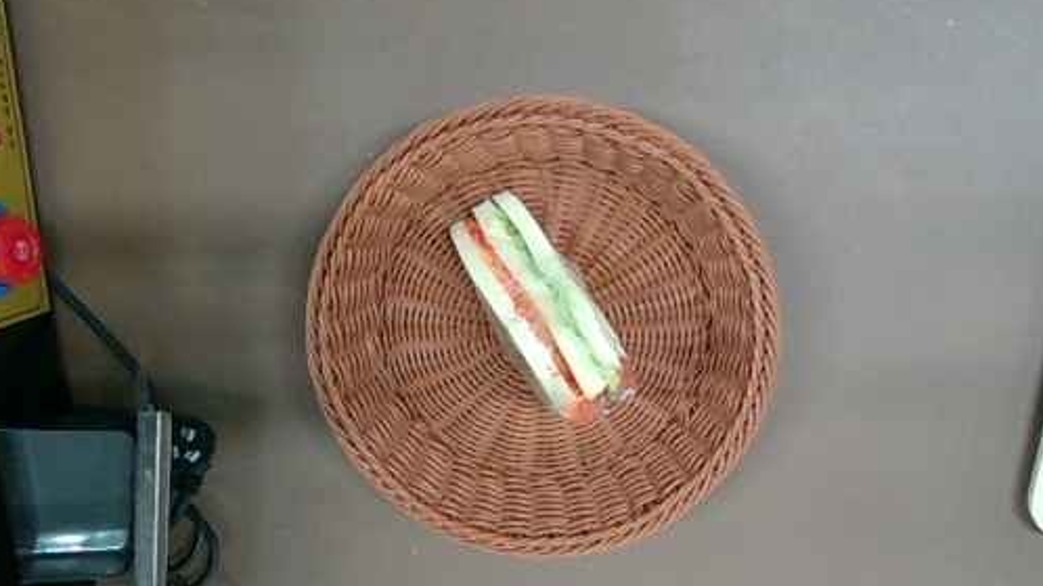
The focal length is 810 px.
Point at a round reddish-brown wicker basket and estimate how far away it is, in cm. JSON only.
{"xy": [375, 396], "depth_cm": 54.5}
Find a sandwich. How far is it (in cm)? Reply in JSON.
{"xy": [537, 306], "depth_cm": 45.7}
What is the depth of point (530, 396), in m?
0.559
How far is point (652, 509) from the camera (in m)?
0.534
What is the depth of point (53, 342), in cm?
56.2
